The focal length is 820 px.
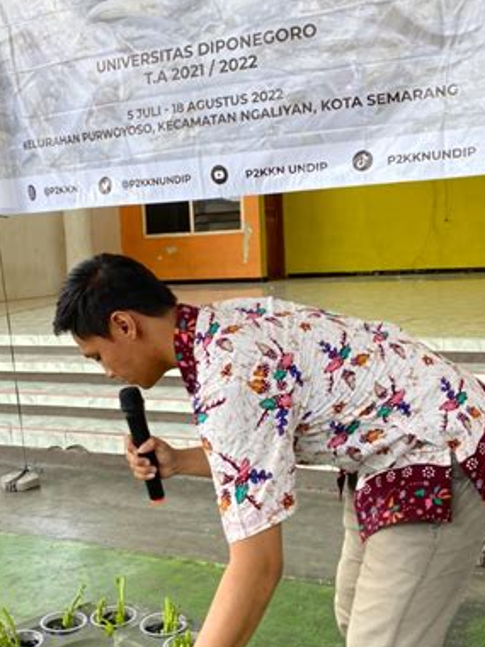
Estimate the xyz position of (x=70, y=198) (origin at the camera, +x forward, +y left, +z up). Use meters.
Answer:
(2.59, 0.55, 0.40)

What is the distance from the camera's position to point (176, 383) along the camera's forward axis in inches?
214

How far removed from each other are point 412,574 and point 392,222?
10918 millimetres

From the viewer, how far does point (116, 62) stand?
247 cm

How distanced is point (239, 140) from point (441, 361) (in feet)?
3.37

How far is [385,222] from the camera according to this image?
12190mm

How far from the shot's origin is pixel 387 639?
1.58 m

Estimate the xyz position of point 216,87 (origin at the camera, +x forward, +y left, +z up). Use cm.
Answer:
(238, 7, 69)

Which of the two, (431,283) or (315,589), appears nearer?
(315,589)

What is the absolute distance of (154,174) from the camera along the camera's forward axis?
248 cm

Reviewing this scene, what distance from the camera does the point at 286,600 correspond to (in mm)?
3292

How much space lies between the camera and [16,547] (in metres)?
4.00

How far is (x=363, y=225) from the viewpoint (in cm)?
1236

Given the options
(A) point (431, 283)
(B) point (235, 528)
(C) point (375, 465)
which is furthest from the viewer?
(A) point (431, 283)

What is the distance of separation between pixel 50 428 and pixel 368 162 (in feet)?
12.0

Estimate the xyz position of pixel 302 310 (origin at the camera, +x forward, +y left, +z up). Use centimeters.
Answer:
(162, -12, 3)

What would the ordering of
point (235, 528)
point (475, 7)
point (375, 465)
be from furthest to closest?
1. point (475, 7)
2. point (375, 465)
3. point (235, 528)

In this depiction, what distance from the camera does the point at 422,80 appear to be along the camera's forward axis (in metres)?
2.20

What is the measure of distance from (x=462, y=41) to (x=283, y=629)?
6.92 feet

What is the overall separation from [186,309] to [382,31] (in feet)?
3.71

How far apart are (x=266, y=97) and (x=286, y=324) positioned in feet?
3.32

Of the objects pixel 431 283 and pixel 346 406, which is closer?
pixel 346 406
